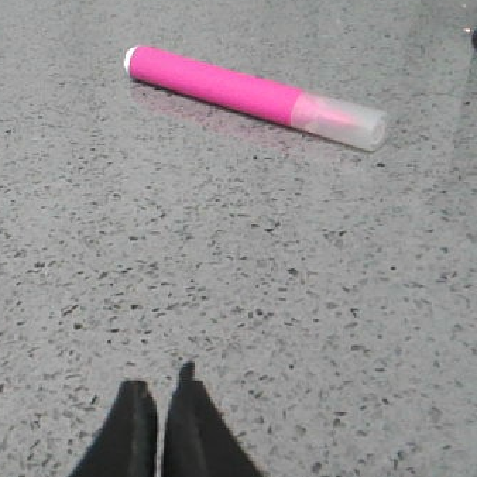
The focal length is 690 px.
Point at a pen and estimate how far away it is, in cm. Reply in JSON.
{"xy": [253, 95], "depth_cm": 29.0}
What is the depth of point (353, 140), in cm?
26.6
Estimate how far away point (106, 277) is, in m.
0.22
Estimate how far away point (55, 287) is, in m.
0.21
